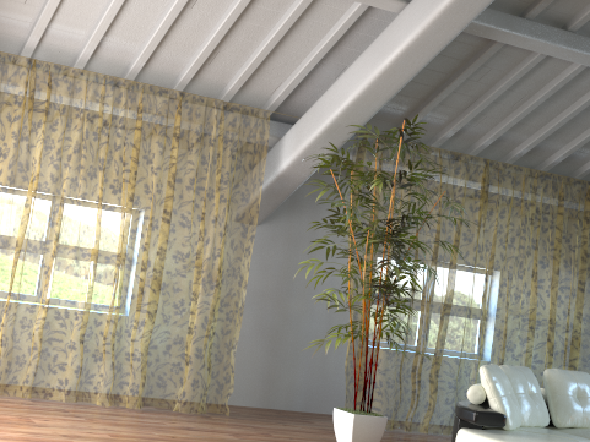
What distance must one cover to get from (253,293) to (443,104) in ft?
7.97

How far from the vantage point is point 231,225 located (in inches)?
544

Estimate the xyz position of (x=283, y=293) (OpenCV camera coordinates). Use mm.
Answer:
(-106, 670, 10172)

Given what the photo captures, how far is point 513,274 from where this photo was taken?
43.2ft

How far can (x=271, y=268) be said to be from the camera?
33.2ft

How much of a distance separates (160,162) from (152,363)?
260 cm

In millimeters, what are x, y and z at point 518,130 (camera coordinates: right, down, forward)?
(2042, -835, 10033)

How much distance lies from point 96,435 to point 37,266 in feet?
25.0

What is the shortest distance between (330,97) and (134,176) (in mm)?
12337

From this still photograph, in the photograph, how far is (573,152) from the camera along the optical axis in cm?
1036

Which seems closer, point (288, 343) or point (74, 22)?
point (74, 22)

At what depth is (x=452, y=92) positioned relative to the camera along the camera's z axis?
9.37m

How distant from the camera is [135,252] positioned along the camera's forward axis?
14.2m

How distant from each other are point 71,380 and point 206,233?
2.53m

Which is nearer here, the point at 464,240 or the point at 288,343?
the point at 288,343

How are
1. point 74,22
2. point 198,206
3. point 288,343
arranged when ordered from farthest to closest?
1. point 198,206
2. point 288,343
3. point 74,22

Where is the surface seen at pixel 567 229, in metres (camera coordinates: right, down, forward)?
(3.74, 0.11, 15.19)

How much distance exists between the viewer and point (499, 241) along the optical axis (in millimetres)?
14814

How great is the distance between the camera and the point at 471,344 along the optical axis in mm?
14539

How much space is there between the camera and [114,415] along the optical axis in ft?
26.4

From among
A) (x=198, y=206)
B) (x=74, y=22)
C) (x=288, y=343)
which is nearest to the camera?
(x=74, y=22)

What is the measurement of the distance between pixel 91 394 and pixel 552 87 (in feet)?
24.1
